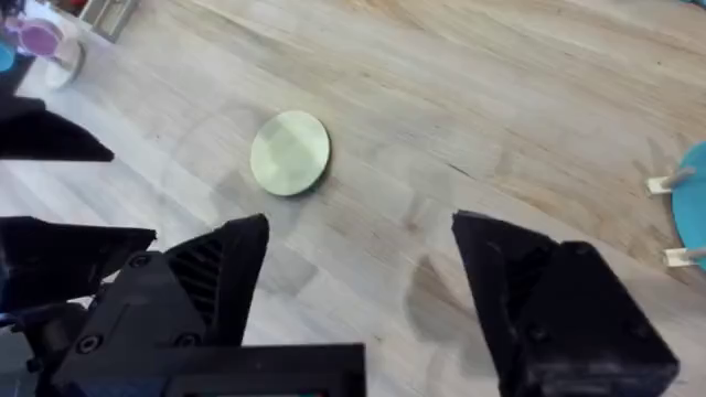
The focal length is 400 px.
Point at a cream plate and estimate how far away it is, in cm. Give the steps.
Position in the image: (289, 152)
Opposite edges: (271, 193), (310, 114)
Size in pixels = √((310 - 271)² + (193 - 114)²) = 88 px
True size ≈ 11.6 cm
Depth = focal length × true size / size in pixels = 400 × 11.6 / 88 = 52.7 cm
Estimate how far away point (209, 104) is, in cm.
60.1
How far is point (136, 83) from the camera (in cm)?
66.0
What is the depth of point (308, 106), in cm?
54.4
